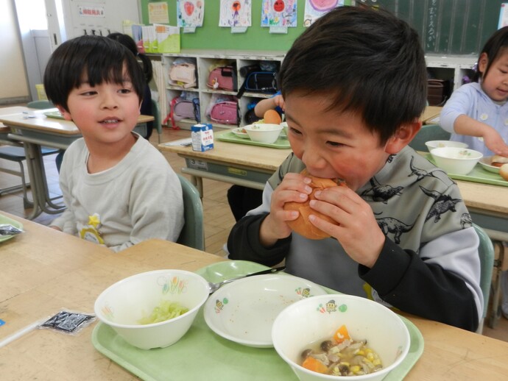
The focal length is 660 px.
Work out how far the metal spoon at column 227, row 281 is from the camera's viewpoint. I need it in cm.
95.3
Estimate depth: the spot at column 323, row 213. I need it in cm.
87.7
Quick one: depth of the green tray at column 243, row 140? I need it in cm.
201.0
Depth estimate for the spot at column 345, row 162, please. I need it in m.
0.885
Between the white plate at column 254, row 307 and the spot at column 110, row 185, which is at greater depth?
spot at column 110, row 185
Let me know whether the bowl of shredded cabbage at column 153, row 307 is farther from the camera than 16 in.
yes
